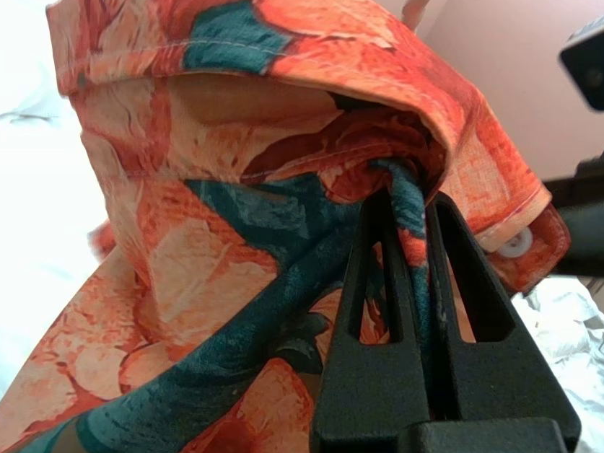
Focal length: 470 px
The range from the camera to point (94, 207) is 28.8 inches.
The direct distance between point (94, 207) and point (55, 143) works out to 8.1 inches.
From point (23, 97) to point (11, 196) it is 9.7 inches.
The distance of point (11, 168) from point (592, 369) is about 49.5 inches.
